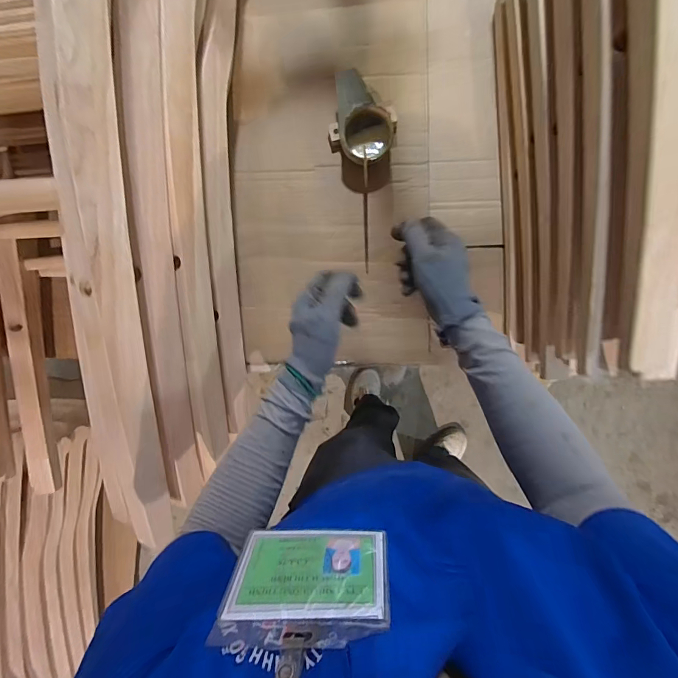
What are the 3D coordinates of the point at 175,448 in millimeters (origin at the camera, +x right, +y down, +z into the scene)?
(-204, 137, 489)

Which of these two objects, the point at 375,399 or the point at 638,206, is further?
the point at 375,399

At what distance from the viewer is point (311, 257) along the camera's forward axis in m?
0.673

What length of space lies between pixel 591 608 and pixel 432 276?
0.921 ft

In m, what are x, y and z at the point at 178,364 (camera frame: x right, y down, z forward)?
(-0.202, 0.033, 0.492)

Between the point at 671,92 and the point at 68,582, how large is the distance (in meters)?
1.621

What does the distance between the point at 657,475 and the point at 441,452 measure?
0.700 m

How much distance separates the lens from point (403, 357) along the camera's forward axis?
64.3 cm

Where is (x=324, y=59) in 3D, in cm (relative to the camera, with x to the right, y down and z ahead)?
(-2.5, -49.3, 69.2)

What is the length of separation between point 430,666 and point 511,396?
245mm

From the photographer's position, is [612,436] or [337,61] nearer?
[337,61]

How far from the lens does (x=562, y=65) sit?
16.80 inches

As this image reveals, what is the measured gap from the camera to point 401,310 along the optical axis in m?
0.655

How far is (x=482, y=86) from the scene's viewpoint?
65.5 cm

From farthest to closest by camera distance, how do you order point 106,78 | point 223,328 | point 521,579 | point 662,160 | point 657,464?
point 657,464
point 223,328
point 106,78
point 662,160
point 521,579

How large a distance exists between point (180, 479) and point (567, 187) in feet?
1.861

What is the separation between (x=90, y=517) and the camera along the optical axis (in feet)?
3.995

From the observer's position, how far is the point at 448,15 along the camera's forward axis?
669mm

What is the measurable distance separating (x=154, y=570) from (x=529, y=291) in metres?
0.534

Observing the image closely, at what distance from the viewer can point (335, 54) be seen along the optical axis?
69.3cm

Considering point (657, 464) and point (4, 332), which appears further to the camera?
point (657, 464)

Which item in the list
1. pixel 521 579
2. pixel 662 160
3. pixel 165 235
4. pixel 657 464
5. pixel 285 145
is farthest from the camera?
pixel 657 464

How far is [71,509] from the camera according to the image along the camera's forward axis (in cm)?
113.9
